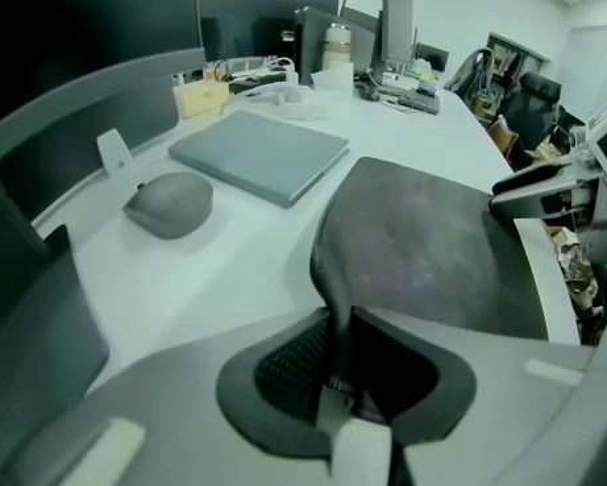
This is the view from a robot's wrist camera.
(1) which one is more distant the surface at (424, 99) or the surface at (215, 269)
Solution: surface at (424, 99)
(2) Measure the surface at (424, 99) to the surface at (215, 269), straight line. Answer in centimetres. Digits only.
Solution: 76.5
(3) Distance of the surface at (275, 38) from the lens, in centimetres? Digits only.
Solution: 47.7
